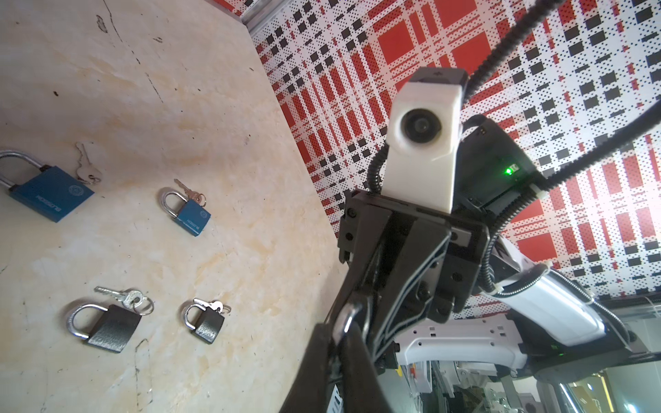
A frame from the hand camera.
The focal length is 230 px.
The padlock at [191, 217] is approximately 32 mm in width.
